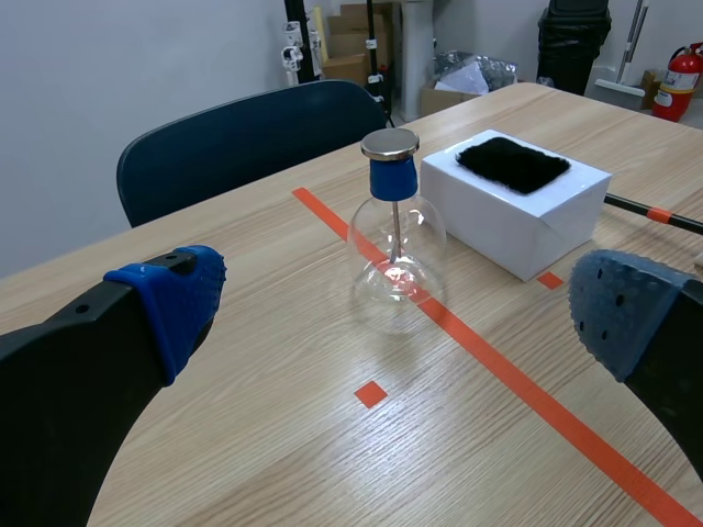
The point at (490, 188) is seventy-eight millimetres above the table.
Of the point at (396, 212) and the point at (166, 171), the point at (396, 212) is higher.
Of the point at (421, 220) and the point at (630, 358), the point at (421, 220) is lower.
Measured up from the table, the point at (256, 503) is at zero millimetres.
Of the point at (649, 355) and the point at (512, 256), the point at (649, 355) is higher.
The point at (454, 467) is zero millimetres above the table.
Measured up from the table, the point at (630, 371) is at two hundred twenty-six millimetres.
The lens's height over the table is three hundred seven millimetres.
